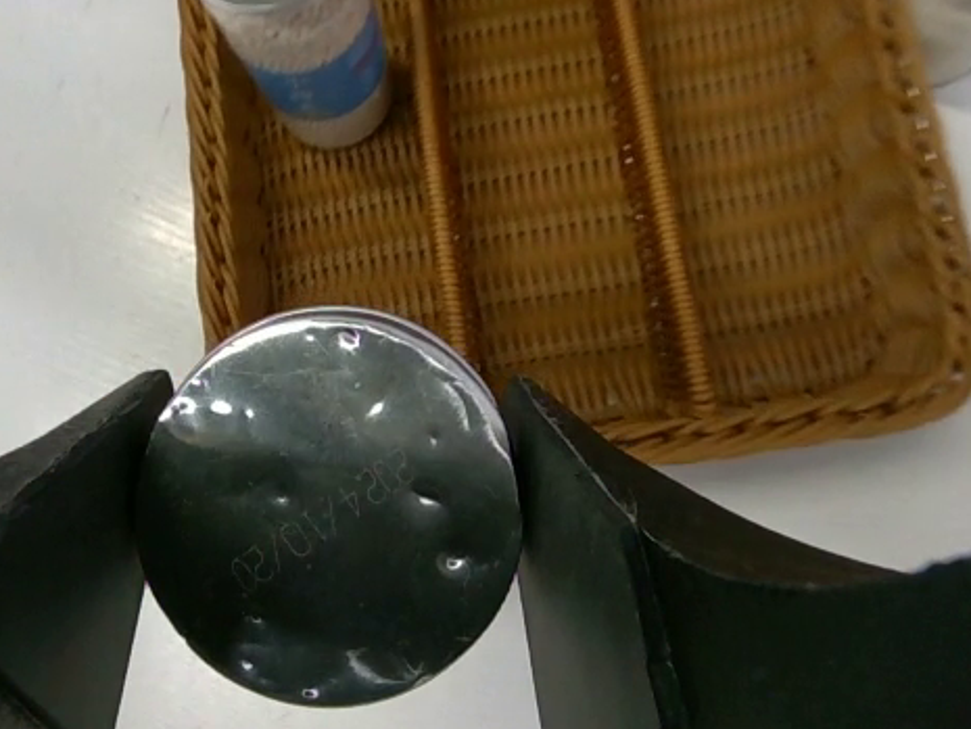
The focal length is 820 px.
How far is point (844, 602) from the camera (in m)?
0.043
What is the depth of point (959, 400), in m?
0.291
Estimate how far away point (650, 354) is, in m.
0.359
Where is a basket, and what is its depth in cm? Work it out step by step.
Location: (767, 422)
Edges: (190, 153), (931, 104)
Apparent size = sqrt((931 - 190)^2 + (153 - 104)^2) = 743 px
Actual size: about 29.6 cm
Depth = focal length * actual size / apparent size = 820 * 29.6 / 743 = 32.7 cm
